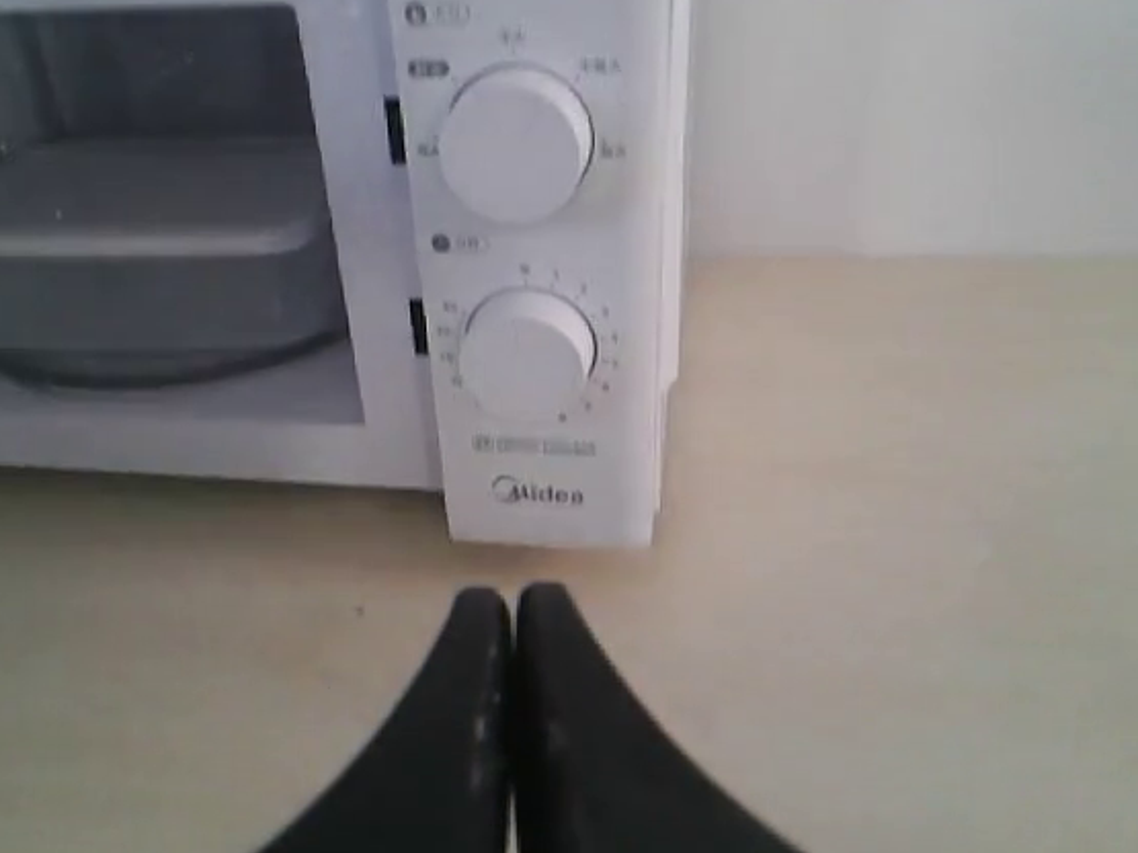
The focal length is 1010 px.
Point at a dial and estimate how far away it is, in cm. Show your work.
Pixel: (517, 144)
Opposite edges: (480, 215), (551, 72)
Size in the image = √((551 − 480)² + (215 − 72)²) = 160 px
True size ≈ 4.7 cm
Distance = focal length × true size / size in the image = 1010 × 4.7 / 160 = 29.7 cm
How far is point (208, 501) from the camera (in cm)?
47.5
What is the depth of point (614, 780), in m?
0.077
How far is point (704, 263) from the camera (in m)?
0.672
